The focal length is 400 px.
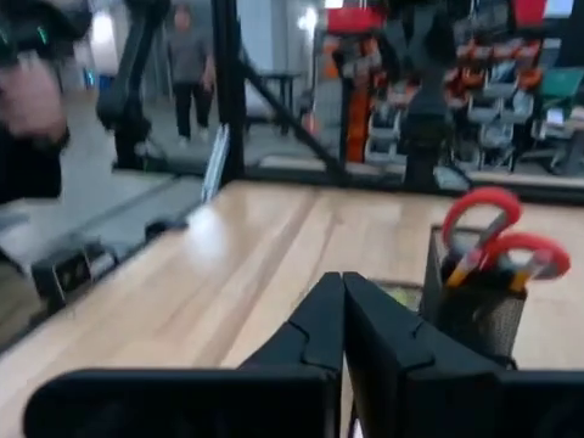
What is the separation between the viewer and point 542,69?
190.4 cm

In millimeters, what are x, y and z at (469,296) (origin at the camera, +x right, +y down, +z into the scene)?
(111, 48, 243)

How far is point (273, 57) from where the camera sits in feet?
14.200

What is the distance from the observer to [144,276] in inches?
18.29

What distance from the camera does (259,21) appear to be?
429.0cm

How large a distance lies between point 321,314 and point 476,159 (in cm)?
224.1

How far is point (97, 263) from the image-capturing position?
0.461 meters

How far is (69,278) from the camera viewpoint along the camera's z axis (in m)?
0.405

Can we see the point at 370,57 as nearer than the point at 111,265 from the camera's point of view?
Yes

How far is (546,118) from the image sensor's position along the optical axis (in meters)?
1.974

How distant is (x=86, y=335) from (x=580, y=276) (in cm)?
53.4

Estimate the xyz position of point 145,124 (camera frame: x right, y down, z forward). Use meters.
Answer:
(-0.300, -0.193, 0.814)

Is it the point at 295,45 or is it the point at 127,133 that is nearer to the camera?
the point at 127,133

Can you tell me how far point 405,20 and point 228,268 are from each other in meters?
0.337

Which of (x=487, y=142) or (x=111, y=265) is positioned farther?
(x=487, y=142)

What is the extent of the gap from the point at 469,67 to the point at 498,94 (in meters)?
0.199

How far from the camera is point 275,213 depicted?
643 mm
